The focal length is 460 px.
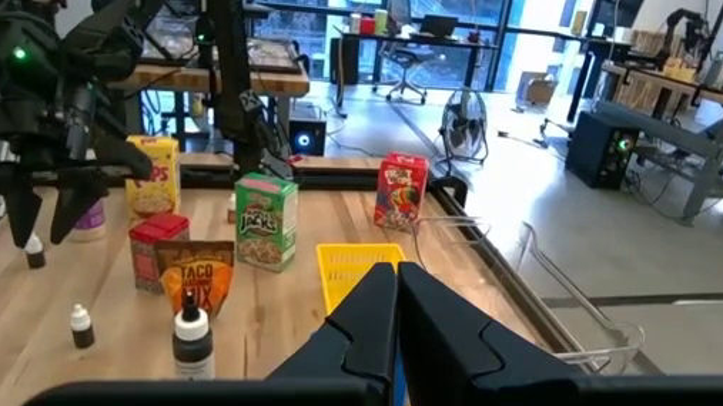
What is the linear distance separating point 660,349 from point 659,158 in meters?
1.81

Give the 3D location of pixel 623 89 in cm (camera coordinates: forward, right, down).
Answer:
(353.5, 199.6, -86.8)

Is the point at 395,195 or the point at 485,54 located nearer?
the point at 395,195

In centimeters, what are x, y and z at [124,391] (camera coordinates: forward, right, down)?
(3.5, -1.8, 1.4)

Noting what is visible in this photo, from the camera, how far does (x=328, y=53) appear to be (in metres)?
4.11

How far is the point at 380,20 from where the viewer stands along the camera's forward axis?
144.19 inches

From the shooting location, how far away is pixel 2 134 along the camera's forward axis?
0.44 metres

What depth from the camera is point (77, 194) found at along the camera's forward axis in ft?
1.57

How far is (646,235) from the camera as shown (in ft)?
8.88

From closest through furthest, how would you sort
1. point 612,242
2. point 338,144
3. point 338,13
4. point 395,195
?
point 395,195 < point 612,242 < point 338,144 < point 338,13

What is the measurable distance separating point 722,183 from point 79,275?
142.48 inches

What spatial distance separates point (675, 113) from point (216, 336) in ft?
12.58

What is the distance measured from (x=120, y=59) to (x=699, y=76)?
3.50 meters

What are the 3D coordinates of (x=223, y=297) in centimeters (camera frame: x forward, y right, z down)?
(51.7, -15.4, 10.5)

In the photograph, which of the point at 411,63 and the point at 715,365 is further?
the point at 411,63

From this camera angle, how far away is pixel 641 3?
11.483 ft

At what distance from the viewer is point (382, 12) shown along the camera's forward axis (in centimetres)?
366.4

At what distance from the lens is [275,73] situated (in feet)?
5.99

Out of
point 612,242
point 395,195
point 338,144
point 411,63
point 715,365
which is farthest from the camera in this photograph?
point 411,63

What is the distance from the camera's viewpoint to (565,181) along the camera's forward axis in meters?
3.37

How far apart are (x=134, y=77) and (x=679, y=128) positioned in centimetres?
310.8

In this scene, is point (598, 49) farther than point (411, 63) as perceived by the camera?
No

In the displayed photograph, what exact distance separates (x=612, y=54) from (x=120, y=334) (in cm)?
394.8
